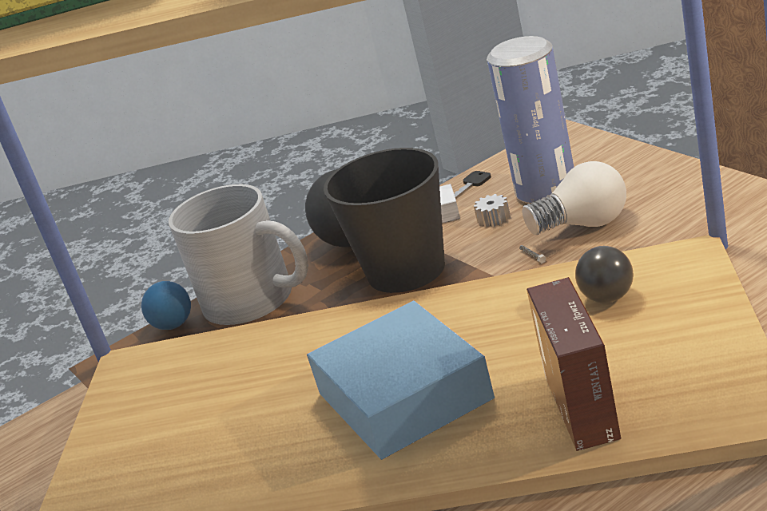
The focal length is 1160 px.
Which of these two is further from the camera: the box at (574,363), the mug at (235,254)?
That would be the mug.
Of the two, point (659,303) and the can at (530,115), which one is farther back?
The can at (530,115) is the more distant one.
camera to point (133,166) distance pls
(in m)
3.657 m, roughly.
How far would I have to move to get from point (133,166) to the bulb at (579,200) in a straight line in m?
Estimated: 2.927 m.
